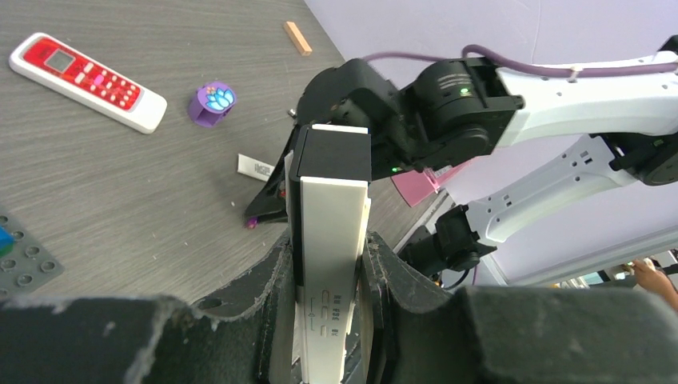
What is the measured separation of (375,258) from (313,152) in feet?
0.124

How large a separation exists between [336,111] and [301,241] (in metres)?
0.166

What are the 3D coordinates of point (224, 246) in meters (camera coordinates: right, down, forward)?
(-0.130, 0.061, 0.390)

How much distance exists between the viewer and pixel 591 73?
29.5cm

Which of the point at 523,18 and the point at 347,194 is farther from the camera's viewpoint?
the point at 523,18

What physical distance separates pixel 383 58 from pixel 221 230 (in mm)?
617

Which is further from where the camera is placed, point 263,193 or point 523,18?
point 523,18

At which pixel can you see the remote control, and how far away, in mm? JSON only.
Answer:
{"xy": [94, 82], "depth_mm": 359}

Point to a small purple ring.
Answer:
[215,102]

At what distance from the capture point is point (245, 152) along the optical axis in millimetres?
480

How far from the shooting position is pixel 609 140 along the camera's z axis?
39.3 centimetres

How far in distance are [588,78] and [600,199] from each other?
539mm

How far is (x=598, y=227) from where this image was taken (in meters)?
0.729

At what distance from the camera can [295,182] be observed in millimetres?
95

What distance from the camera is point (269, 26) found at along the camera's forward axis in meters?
0.683

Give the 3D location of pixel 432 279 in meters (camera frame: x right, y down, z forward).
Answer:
(0.170, 0.157, 0.625)

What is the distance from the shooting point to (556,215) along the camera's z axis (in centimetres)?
76.2

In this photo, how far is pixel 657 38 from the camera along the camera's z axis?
0.589m

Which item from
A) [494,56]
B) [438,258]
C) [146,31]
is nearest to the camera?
[494,56]
